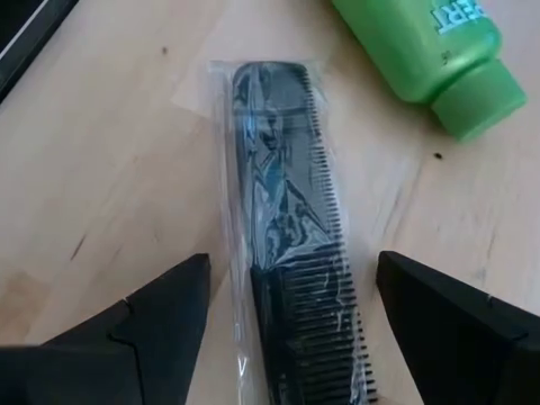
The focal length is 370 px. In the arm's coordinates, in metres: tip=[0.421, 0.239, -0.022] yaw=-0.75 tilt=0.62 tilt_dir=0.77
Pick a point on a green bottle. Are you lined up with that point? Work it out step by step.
Green bottle: pixel (428, 45)
Spot straight below the gripper: (301, 266)
Offset right in the picture ≈ 0.033 m
Offset up in the picture ≈ 0.059 m
Picture right, in the arm's axes = (cos(yaw), sin(yaw)) = (cos(-0.75), sin(-0.75)) = (0.732, -0.682)
Picture up, in the arm's axes = (-sin(yaw), cos(yaw)) = (0.682, 0.732)
Move = offset right * picture right + offset up * picture up = 0.033 * (0.732, -0.682) + 0.059 * (0.682, 0.732) = (0.064, 0.021) m
New position = tip + move = (0.421, 0.239) + (0.064, 0.021) = (0.485, 0.260) m
Distance to move = sqrt(0.064^2 + 0.021^2) = 0.067 m
Lined up (within 0.02 m)? 0.067 >= 0.02, so no
